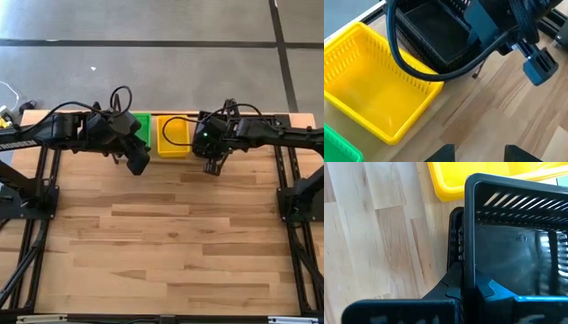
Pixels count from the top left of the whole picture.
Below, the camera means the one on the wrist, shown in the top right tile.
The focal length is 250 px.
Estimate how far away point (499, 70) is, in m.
0.52
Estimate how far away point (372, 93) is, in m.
0.38
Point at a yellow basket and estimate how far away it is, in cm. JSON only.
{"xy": [367, 81], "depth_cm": 38.4}
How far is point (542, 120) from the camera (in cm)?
48.9
